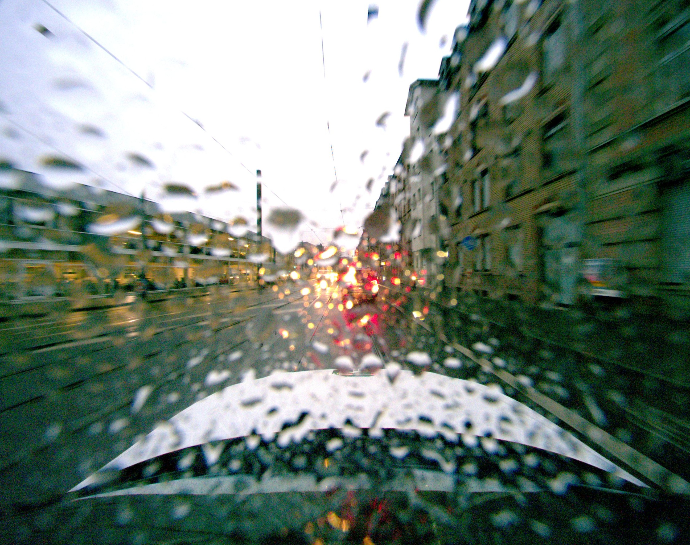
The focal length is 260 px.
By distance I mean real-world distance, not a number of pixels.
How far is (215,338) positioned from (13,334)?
1632 centimetres

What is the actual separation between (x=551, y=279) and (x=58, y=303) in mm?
25160

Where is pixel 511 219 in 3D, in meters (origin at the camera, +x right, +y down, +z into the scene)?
(7.08, -2.20, 11.28)

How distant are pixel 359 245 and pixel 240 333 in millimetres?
47597

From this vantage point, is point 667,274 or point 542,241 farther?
point 542,241

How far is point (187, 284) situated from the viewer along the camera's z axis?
2340 centimetres

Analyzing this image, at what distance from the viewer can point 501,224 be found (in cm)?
996

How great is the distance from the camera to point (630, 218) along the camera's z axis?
21.7 feet

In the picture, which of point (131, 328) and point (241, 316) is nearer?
point (131, 328)

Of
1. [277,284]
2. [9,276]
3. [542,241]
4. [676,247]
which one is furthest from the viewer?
[277,284]

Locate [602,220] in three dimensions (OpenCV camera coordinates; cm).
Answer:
(717, -142, 733)

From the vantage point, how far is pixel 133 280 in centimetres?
1963

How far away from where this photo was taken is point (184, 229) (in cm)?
2446

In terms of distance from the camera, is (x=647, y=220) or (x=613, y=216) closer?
(x=647, y=220)

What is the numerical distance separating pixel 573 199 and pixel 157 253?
25.7 m

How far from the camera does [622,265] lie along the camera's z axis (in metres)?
6.55

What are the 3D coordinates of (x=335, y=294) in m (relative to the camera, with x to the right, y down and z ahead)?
(-0.67, 1.08, 12.00)

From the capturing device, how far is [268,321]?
317 inches

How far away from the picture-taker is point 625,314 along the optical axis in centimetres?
667

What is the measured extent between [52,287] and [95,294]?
6.89 feet

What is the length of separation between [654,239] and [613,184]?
1763 mm

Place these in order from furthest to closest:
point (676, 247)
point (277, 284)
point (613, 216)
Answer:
point (277, 284) → point (613, 216) → point (676, 247)

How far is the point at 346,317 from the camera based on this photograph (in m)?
11.8
